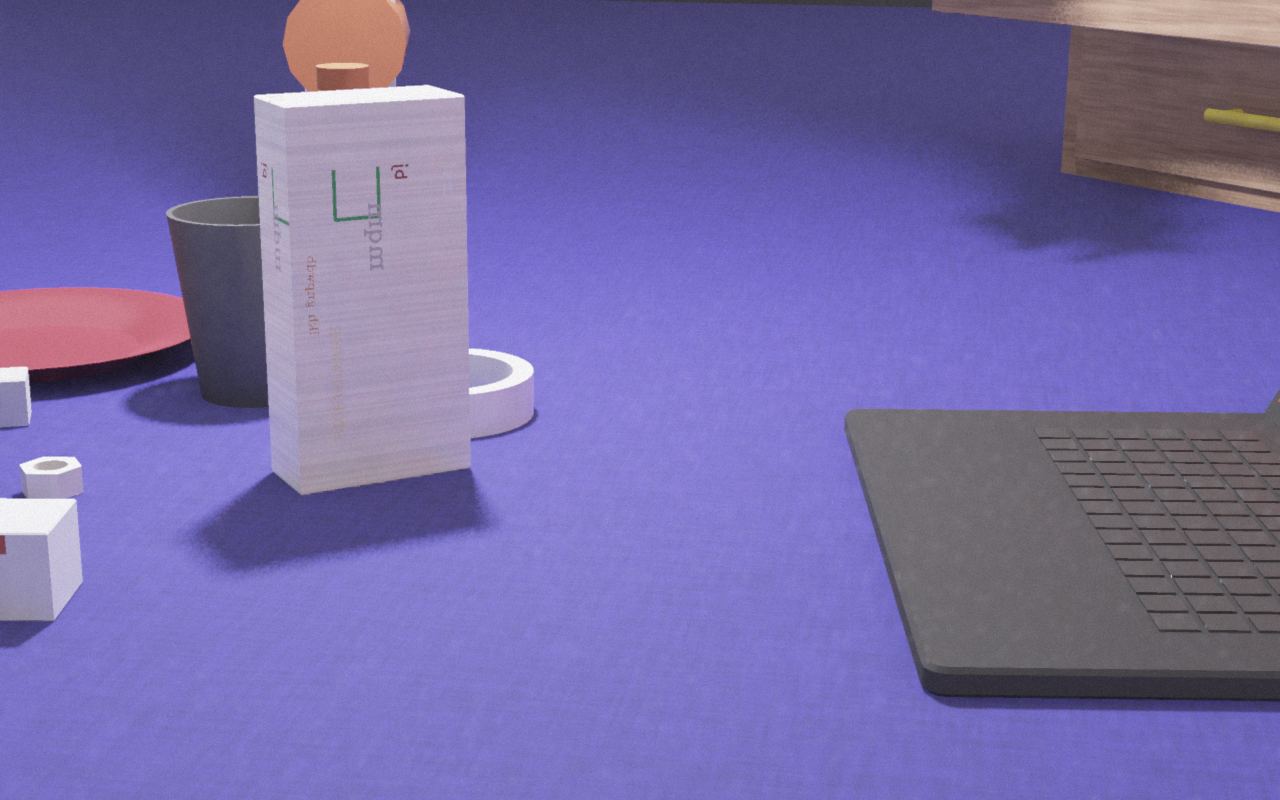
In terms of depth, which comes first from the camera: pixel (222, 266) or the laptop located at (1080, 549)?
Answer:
the laptop located at (1080, 549)
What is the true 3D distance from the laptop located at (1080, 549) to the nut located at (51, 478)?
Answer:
47.2cm
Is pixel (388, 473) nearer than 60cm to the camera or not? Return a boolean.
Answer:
false
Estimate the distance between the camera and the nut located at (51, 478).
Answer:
90.0cm
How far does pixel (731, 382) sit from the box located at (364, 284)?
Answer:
28.2cm
